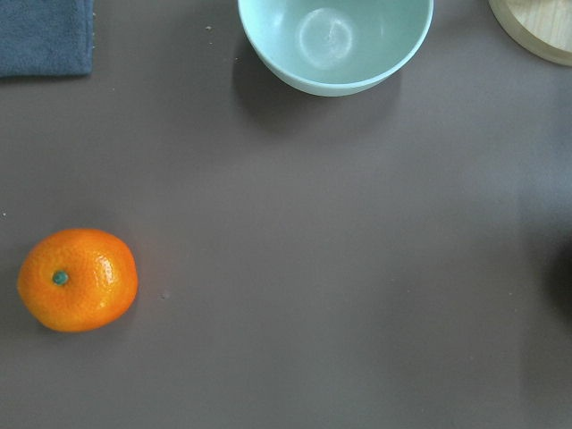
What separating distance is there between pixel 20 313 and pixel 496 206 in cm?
37.6

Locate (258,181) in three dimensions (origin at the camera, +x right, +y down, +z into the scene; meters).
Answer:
(-0.022, -0.025, 0.326)

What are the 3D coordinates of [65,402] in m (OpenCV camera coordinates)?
(-0.164, 0.141, 0.305)

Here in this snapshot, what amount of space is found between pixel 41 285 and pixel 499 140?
34.8 centimetres

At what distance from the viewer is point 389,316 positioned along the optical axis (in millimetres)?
314

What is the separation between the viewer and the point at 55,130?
0.331 m

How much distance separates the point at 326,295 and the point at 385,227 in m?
0.070

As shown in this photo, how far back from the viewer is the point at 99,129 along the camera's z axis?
33.2 centimetres

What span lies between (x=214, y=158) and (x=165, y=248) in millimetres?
79

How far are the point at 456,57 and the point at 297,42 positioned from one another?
13.1cm

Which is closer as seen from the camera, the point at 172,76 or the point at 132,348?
the point at 132,348

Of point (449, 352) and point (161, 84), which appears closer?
point (449, 352)

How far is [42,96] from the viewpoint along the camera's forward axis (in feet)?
1.099

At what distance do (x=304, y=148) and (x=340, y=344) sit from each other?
6.05 inches

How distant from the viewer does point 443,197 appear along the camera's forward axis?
325mm

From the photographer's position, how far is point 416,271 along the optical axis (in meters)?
0.318

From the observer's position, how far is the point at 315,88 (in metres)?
0.285

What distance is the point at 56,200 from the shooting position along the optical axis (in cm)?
32.4

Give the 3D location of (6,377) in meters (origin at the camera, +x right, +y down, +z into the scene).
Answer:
(-0.210, 0.123, 0.308)

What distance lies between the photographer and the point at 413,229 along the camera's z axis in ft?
1.055

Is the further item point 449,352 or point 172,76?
point 172,76
